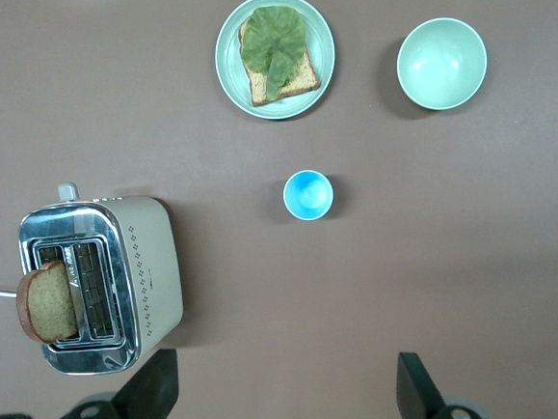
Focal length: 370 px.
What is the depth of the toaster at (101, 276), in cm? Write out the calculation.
Physical size: about 24.6 cm
Endpoints: (88, 201), (119, 370)
Apparent size = sqrt((119 - 88)^2 + (370 - 201)^2) = 172 px
Depth = focal length * physical size / apparent size = 370 * 24.6 / 172 = 52.9 cm
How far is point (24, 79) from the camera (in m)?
0.666
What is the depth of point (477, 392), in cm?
68.8
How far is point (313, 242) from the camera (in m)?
0.673
